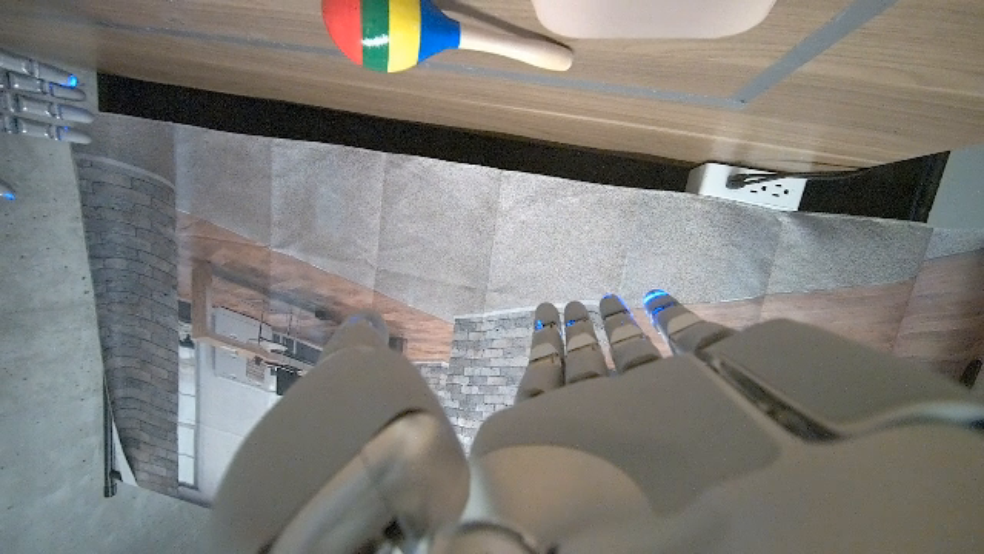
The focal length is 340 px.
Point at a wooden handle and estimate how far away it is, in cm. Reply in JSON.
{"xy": [545, 54], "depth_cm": 27.5}
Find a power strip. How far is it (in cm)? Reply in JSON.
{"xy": [777, 194], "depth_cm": 50.4}
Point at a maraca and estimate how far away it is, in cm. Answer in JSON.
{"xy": [388, 33], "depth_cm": 22.0}
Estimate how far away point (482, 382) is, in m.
0.636
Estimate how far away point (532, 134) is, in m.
0.561
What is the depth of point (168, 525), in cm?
118.1
